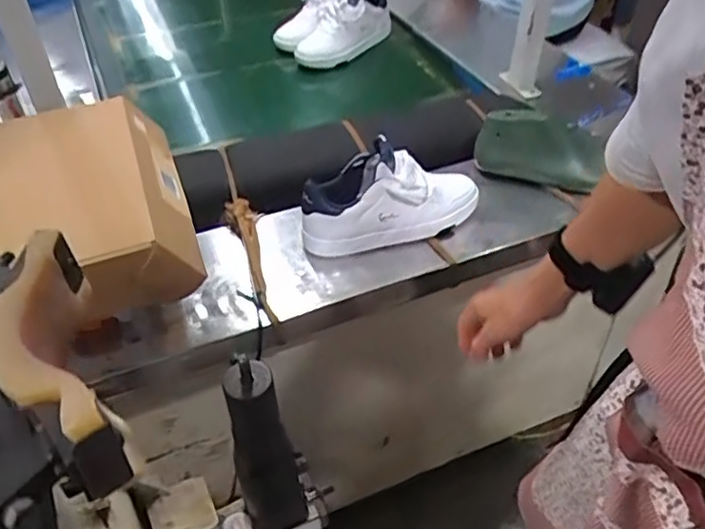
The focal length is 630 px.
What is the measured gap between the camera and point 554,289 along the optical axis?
0.65 meters

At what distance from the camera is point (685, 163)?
1.063 feet

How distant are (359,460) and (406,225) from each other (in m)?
0.55

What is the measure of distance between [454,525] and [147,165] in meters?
0.95

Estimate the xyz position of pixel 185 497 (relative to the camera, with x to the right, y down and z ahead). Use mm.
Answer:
(-167, 232, 629)

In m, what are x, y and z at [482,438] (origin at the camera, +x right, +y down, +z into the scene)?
(0.290, 0.386, 1.405)

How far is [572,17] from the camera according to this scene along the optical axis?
1.77 metres

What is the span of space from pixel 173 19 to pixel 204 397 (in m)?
1.38

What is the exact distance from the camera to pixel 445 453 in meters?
1.38

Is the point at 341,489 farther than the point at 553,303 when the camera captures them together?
Yes

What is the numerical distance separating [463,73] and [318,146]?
0.42 meters

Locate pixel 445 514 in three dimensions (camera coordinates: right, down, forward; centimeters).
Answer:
(19.9, 53.3, 134.9)

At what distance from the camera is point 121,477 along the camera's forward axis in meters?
0.37

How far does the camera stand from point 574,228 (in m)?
0.61

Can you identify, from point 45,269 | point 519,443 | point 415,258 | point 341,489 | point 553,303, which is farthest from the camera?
point 519,443

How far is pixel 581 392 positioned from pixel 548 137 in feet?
2.21

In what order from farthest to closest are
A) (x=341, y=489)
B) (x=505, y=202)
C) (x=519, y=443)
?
1. (x=519, y=443)
2. (x=341, y=489)
3. (x=505, y=202)

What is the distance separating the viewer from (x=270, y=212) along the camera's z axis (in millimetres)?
1044

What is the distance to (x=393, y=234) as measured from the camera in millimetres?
941

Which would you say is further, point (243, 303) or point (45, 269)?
point (243, 303)

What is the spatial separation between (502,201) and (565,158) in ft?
0.40

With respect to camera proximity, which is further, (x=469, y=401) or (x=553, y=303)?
(x=469, y=401)

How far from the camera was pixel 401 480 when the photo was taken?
1.37 metres
